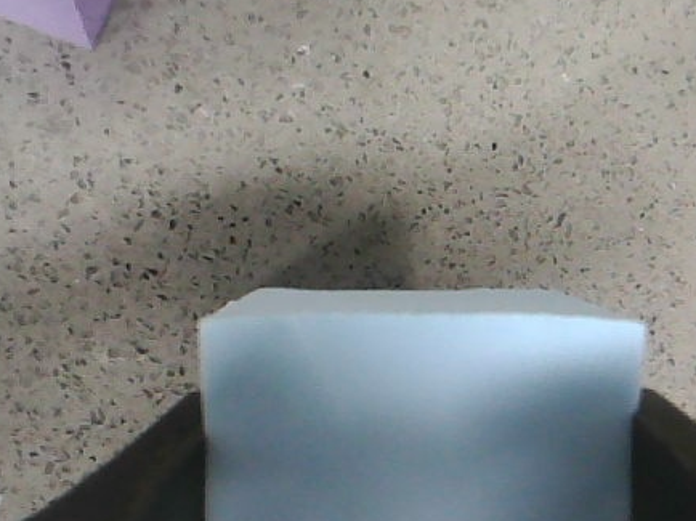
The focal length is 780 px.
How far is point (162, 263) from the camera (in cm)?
21.9
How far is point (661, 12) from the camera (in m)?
0.27
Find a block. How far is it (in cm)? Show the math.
Pixel: (416, 516)
Endpoints: (207, 485), (629, 485)
Size in pixels = 629 - 207 = 422 px
Real size ≈ 5.5 cm
Depth = focal length × real size / size in pixels = 780 × 5.5 / 422 = 10.2 cm
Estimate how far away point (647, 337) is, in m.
0.26
